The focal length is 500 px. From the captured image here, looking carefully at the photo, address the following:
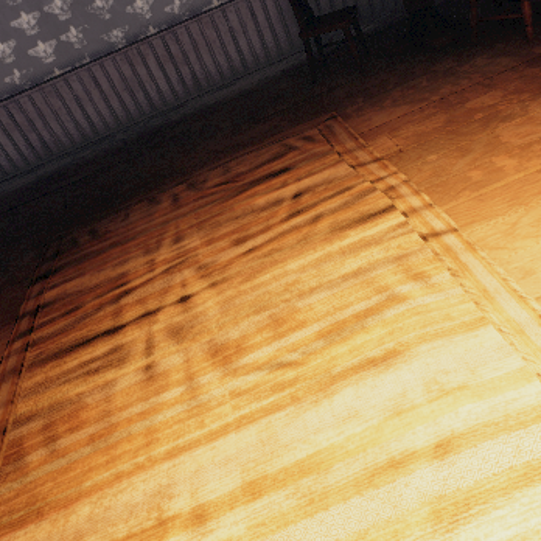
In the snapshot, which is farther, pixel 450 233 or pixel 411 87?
pixel 411 87

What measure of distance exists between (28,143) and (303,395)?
5.17 metres

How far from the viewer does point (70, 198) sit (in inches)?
185

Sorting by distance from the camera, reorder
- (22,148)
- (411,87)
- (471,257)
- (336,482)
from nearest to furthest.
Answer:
(336,482), (471,257), (411,87), (22,148)

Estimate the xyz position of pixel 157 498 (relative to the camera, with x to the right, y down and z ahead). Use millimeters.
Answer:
(-421, 816, 2000)

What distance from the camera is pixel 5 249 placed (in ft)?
14.2

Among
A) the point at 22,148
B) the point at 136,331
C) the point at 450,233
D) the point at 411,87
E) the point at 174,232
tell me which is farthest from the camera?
the point at 22,148

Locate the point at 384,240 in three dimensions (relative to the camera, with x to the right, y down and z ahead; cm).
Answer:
(59, -18, 260)

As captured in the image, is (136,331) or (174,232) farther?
(174,232)

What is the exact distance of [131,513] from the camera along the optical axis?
1993 mm

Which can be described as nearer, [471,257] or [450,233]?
[471,257]

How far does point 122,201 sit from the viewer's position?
423 cm

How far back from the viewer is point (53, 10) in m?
4.98

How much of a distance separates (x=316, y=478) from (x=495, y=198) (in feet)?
5.49

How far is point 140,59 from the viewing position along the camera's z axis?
17.8 ft

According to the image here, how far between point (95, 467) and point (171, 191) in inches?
88.2

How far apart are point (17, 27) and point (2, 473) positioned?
15.4 ft

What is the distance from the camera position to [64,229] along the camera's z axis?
415 centimetres

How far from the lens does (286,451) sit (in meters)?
1.95

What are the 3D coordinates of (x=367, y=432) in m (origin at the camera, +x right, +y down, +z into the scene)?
(0.34, 0.55, 1.88)

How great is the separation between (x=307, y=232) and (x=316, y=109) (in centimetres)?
184

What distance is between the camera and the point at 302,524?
175cm

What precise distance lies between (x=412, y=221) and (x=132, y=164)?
3.15m
